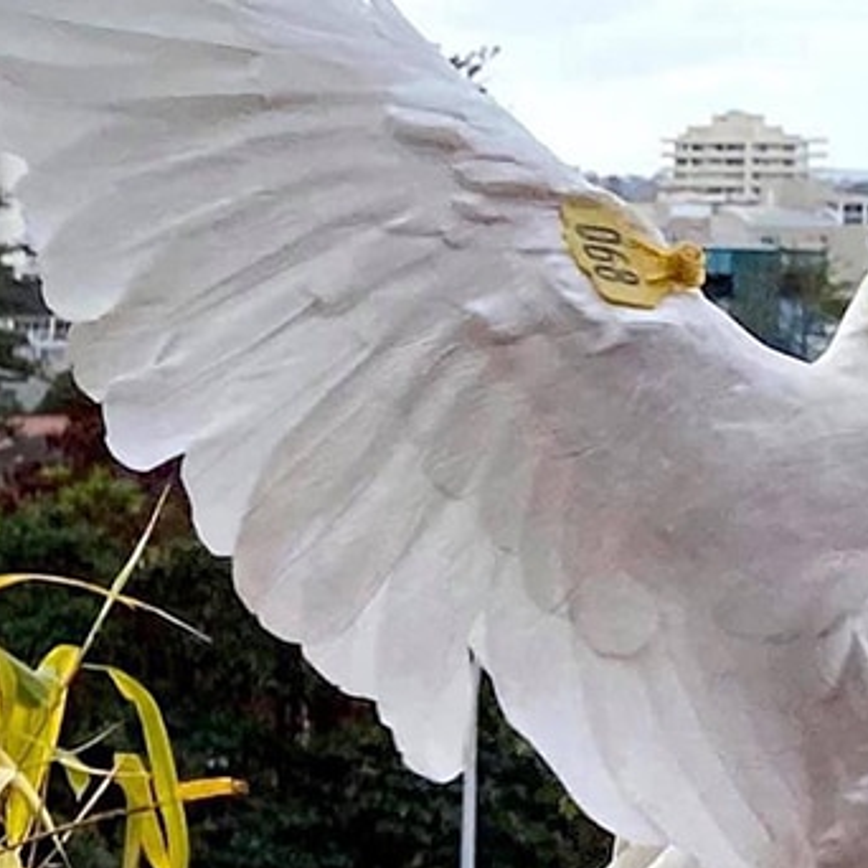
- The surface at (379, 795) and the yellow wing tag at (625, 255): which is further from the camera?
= surface at (379, 795)
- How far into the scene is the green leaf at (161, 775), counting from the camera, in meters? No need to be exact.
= 1.84
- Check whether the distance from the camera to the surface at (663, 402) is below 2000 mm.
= yes
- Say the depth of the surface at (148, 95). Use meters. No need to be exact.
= 1.50
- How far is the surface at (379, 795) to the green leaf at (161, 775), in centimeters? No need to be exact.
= 38
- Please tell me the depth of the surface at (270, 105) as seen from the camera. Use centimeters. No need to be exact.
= 150
